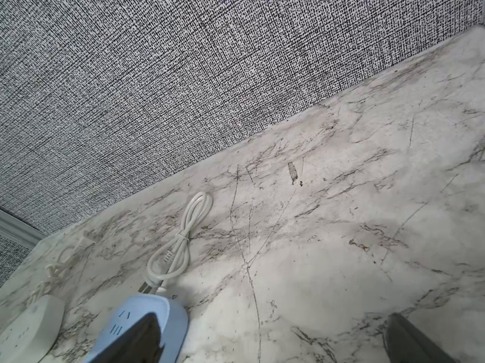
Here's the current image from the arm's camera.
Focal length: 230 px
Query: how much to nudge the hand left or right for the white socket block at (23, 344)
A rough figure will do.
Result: left: 33cm
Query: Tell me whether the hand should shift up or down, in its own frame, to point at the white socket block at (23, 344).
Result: down
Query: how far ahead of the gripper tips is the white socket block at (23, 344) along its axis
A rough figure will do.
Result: 13cm
